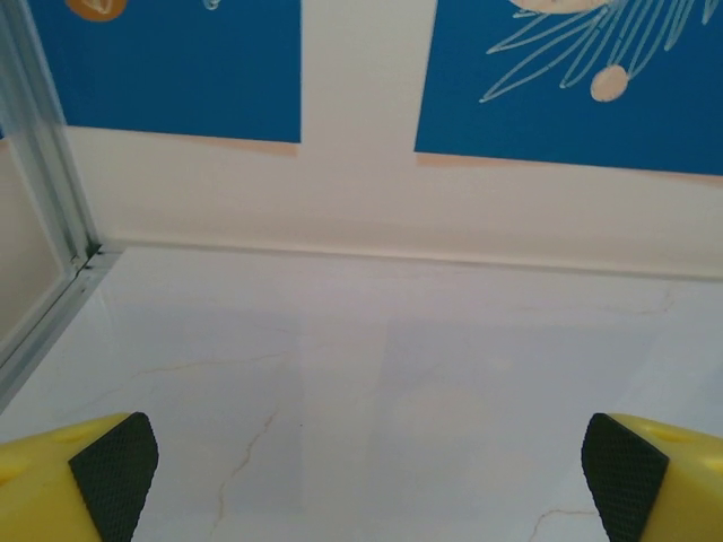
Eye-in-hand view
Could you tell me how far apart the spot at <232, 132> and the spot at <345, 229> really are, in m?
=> 0.171 meters
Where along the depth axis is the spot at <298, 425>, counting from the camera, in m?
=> 0.348 meters
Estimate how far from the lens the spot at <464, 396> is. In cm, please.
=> 38.3 centimeters
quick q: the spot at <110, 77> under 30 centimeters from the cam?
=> no
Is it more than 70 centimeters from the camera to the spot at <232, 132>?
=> no
